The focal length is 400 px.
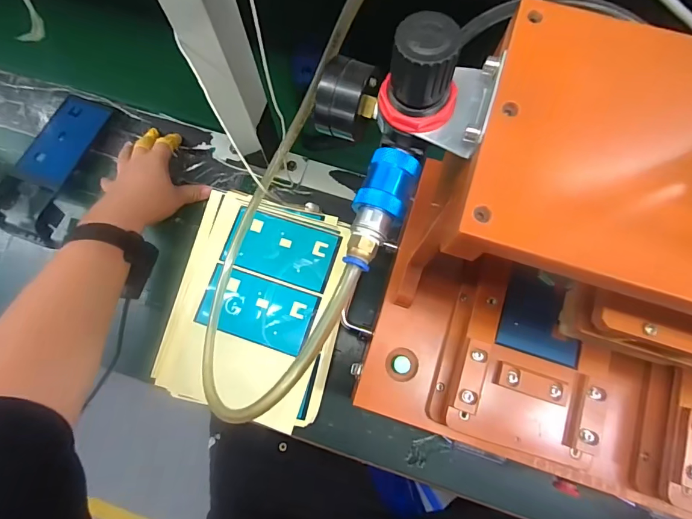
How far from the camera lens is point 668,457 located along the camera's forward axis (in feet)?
1.125

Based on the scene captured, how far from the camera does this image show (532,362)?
365mm

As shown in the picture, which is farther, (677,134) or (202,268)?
(202,268)

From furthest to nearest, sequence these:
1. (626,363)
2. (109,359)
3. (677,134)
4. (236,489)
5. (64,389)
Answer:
(236,489)
(109,359)
(626,363)
(64,389)
(677,134)

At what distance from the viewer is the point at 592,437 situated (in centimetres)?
33.1

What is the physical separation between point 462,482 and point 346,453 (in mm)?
137

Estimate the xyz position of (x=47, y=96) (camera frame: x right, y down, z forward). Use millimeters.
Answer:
(-440, -241, 584)

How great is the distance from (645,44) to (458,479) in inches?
17.82

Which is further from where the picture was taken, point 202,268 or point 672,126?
point 202,268

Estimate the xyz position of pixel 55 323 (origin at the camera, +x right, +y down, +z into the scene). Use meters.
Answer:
(-0.254, 0.055, 0.345)

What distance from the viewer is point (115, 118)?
56.4cm

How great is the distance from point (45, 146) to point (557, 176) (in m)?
0.633

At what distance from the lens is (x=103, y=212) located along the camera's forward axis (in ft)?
1.356

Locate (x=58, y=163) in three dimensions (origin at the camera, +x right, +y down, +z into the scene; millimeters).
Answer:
(-386, -128, 530)

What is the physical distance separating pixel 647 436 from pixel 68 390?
50.9 centimetres

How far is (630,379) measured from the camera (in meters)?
0.410

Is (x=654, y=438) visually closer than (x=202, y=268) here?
Yes

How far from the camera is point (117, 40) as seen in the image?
0.515 m

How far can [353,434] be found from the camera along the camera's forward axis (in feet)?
1.595

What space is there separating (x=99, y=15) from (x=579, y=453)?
692 millimetres

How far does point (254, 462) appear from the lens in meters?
0.551

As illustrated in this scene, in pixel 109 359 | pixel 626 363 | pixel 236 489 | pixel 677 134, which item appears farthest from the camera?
pixel 236 489

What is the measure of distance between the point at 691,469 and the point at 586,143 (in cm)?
31.8
